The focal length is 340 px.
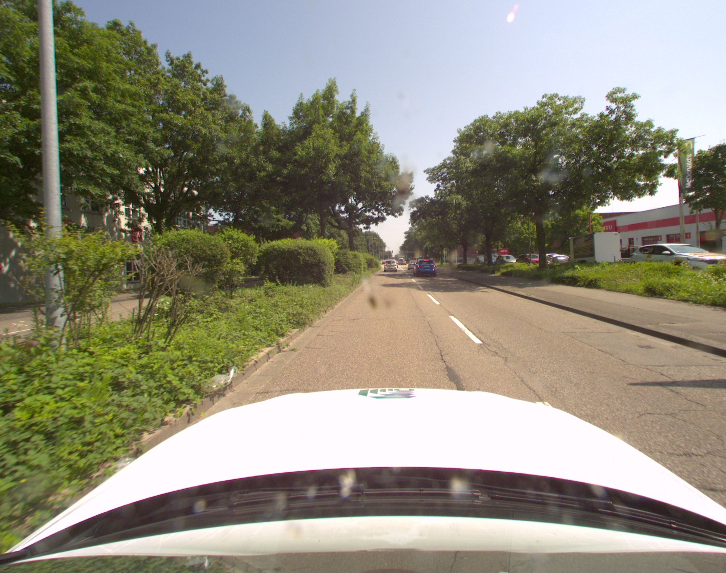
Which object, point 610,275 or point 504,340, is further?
point 610,275

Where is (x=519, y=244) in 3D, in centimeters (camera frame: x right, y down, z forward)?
(2441, -634, 5192)

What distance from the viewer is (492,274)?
26.5 meters

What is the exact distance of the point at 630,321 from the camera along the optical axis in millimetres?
7348

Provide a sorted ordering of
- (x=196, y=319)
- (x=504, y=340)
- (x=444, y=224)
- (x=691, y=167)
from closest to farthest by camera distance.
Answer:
(x=504, y=340), (x=196, y=319), (x=691, y=167), (x=444, y=224)

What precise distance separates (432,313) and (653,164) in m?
16.2

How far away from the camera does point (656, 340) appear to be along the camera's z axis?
241 inches

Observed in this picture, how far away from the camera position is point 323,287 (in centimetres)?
1305

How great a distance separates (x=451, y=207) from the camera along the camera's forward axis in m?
35.8

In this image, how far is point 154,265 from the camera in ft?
14.6

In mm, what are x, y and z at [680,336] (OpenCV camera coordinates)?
(5651, 882, 5921)

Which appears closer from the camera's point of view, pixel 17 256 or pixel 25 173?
pixel 25 173

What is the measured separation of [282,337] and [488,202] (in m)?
22.6

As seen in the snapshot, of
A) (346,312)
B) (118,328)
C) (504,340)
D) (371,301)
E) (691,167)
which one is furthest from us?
(691,167)

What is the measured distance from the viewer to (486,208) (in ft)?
83.9

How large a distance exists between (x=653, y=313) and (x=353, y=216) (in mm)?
25330

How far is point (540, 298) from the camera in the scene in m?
12.0

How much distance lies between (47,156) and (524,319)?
931 cm

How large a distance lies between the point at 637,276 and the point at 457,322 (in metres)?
9.66

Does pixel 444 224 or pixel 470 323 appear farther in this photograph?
pixel 444 224

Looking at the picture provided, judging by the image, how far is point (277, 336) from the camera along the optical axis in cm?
627

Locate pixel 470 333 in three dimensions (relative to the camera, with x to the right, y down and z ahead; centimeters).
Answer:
(225, 96, 712)

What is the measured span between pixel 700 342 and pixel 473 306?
5.91m
